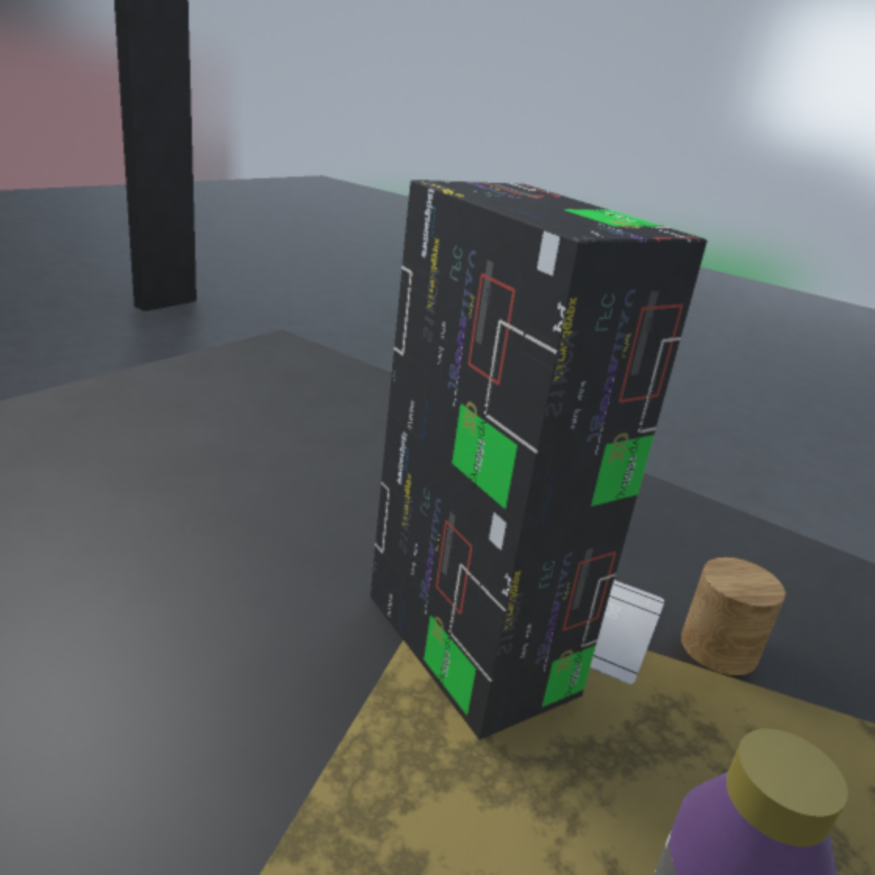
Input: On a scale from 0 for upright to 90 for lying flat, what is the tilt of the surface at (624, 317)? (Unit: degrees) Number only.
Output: 0
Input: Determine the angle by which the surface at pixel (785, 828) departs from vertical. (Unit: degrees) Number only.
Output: 0
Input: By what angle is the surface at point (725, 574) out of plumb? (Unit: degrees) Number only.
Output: 90
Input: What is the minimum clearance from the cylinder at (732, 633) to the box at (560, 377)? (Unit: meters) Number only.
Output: 0.080
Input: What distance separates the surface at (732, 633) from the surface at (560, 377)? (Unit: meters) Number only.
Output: 0.215
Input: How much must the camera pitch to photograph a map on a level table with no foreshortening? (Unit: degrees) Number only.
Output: 64
